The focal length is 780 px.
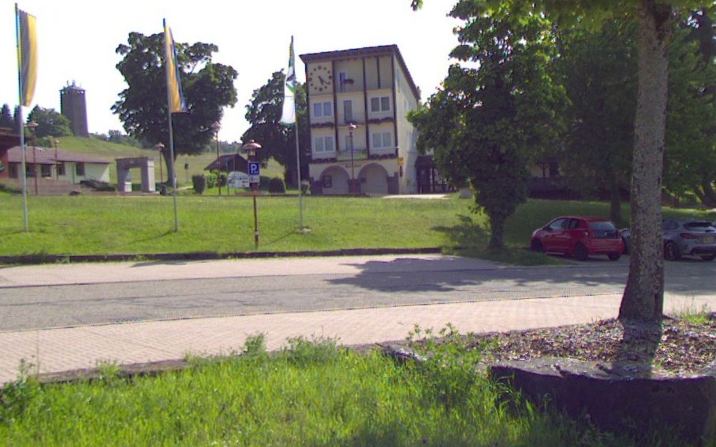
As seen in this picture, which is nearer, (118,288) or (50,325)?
(50,325)

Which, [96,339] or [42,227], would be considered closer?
[96,339]

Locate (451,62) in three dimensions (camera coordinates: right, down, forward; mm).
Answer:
(3377, -5637, 28616)

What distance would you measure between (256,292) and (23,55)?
1386cm

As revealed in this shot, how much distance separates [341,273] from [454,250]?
8952mm

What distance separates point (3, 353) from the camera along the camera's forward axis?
8.37 m

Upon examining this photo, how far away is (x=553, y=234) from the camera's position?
28125 millimetres

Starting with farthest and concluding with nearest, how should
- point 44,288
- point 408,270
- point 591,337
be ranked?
point 408,270 > point 44,288 > point 591,337

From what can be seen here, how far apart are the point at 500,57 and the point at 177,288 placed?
1607cm

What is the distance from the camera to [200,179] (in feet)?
256

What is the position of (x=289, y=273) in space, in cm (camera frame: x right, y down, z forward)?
(-177, 123, 2005)

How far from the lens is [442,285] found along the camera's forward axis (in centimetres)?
1779

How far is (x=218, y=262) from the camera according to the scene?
2313cm

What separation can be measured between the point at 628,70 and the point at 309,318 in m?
25.6

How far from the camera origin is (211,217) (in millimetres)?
29623

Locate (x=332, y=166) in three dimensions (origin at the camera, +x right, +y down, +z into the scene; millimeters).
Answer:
(-2275, -4791, 68469)

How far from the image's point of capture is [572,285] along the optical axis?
722 inches

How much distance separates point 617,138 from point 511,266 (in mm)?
14165

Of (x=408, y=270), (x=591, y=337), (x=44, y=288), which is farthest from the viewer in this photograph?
(x=408, y=270)

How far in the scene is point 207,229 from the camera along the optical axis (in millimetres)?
27949

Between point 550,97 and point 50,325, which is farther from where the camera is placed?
point 550,97

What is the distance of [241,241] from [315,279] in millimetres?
9298

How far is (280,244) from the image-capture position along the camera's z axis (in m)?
27.3
